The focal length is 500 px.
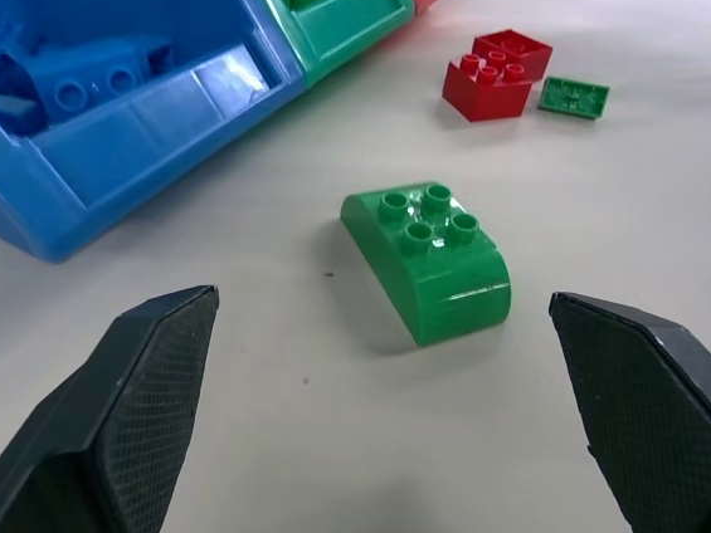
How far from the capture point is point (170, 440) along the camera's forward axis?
0.246 ft

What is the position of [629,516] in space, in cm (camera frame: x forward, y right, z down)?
(7.5, 4.2, 3.8)

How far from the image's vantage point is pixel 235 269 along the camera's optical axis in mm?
154

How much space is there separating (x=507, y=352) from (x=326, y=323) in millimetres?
52

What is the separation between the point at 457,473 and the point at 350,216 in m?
0.09

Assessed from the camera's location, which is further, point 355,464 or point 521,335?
point 521,335

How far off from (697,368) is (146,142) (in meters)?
0.14

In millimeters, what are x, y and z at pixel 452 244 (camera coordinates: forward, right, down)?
(144, 28, -6)

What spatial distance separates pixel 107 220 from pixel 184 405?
0.07 meters

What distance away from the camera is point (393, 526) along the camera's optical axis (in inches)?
3.95

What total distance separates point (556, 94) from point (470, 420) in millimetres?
195

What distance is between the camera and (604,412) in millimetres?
82

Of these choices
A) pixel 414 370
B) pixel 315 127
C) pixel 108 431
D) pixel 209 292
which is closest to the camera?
pixel 108 431

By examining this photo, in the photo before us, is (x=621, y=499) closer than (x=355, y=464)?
Yes

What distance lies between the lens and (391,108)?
240mm

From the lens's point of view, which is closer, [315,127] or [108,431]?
[108,431]

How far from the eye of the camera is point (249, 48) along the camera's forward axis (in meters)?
0.17

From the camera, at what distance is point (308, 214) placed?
177mm

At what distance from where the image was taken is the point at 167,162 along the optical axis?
0.14 metres

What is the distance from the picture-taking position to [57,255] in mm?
119

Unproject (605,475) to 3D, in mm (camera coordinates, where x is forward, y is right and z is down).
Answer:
(82, 42, 35)

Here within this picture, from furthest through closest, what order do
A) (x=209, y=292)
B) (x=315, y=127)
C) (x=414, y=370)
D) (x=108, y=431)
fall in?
1. (x=315, y=127)
2. (x=414, y=370)
3. (x=209, y=292)
4. (x=108, y=431)

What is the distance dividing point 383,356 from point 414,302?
1.7 centimetres
